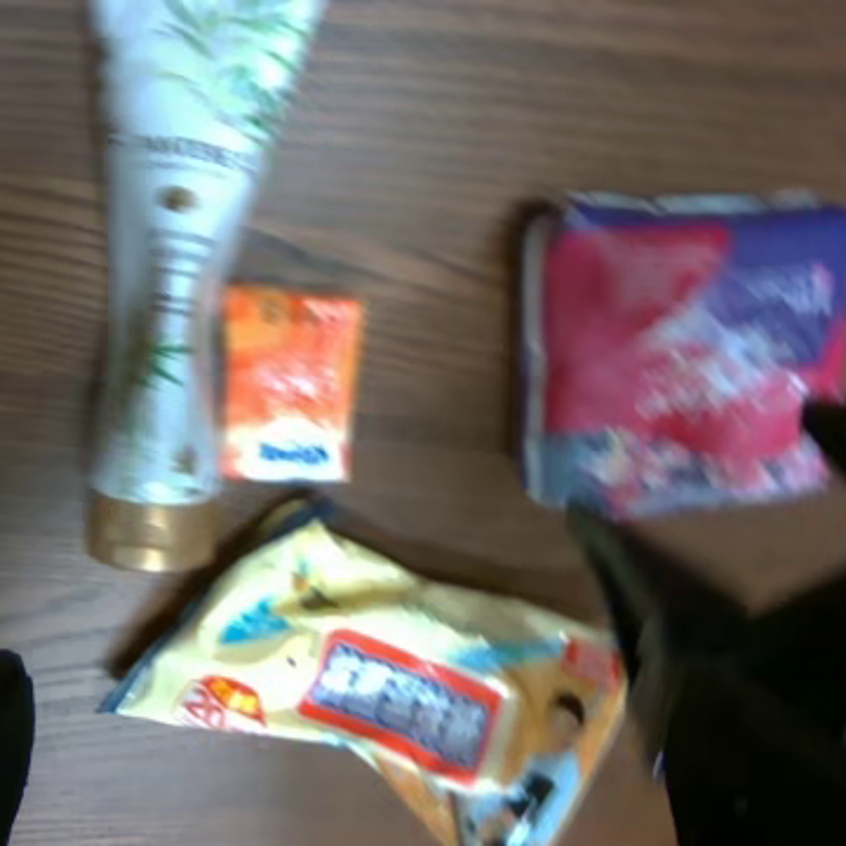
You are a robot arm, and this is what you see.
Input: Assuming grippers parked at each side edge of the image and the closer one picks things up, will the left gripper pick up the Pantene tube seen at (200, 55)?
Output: Yes.
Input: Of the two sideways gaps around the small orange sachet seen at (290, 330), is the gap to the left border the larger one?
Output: No.
